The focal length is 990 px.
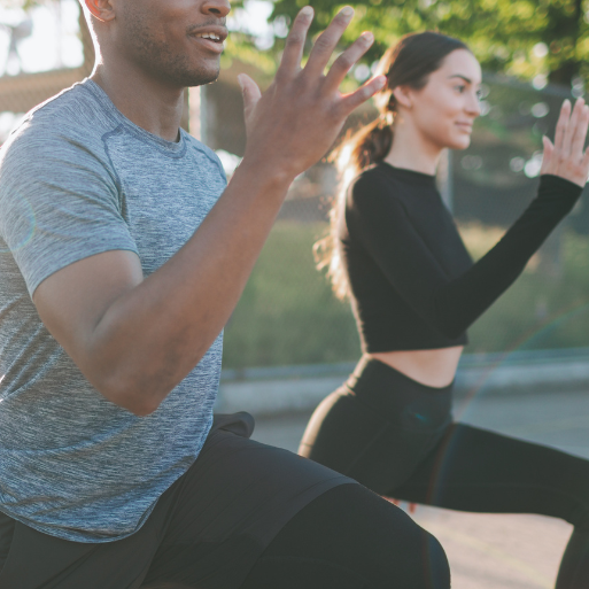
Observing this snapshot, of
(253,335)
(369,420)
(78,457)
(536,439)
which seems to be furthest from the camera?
(253,335)

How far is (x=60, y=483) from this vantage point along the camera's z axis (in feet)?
6.08

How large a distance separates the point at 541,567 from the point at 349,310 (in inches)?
272

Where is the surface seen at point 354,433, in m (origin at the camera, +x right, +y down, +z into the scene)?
(0.18, 0.41, 2.92)

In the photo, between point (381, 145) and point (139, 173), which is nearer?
point (139, 173)

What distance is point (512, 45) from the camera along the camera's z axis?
1826 centimetres

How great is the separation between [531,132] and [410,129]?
33.7 ft

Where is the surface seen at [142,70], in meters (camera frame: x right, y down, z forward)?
(-0.31, -0.46, 2.03)

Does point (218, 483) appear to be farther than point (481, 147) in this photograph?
No

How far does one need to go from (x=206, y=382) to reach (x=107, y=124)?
0.57 meters

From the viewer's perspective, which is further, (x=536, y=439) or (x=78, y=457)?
(x=536, y=439)

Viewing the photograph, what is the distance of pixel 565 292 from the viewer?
14.2 meters

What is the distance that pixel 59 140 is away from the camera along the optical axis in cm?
172

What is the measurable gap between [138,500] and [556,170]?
141 cm

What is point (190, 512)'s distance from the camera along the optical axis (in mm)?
1975

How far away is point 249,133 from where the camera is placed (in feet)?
5.29

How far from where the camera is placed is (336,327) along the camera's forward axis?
11806 mm

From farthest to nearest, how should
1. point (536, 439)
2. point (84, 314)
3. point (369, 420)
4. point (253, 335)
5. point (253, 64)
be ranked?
point (253, 64) → point (253, 335) → point (536, 439) → point (369, 420) → point (84, 314)

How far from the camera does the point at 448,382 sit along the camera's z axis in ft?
9.99

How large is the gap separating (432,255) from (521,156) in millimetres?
10677

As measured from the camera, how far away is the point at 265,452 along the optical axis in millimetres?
2097

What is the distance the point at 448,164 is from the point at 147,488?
405 inches

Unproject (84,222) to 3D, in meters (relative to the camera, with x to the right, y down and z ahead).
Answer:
(-0.34, -0.12, 1.59)
